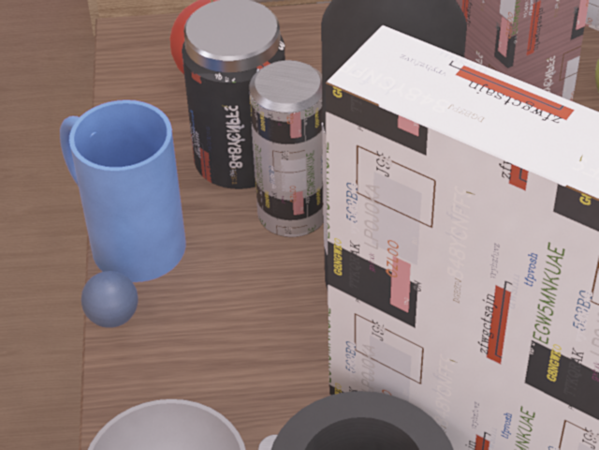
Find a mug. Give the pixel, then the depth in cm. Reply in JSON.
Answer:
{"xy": [128, 196], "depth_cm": 92.0}

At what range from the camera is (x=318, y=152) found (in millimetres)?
956

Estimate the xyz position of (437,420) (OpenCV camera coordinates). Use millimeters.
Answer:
(87, 124, 855)

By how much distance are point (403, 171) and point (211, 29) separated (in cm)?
30.0

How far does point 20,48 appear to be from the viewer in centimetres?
233.6

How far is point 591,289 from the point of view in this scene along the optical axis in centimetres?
69.1

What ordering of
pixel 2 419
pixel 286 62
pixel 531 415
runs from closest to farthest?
pixel 531 415 < pixel 286 62 < pixel 2 419

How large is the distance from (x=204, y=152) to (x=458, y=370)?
1.014 feet

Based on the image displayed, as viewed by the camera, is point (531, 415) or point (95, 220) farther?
point (95, 220)

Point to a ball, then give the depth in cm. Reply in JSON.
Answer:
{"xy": [109, 299], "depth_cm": 92.9}

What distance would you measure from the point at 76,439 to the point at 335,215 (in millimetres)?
1093

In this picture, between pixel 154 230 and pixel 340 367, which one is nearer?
pixel 340 367

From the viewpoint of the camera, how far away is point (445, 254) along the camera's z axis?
74.2cm

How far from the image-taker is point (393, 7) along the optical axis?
2.531 ft

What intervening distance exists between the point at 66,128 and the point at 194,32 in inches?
4.51

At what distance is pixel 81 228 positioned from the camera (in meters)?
2.044

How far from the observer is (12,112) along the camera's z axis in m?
2.225

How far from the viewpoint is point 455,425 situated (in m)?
0.846

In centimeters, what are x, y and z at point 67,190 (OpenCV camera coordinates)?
(-36.0, -5.3, 209.9)
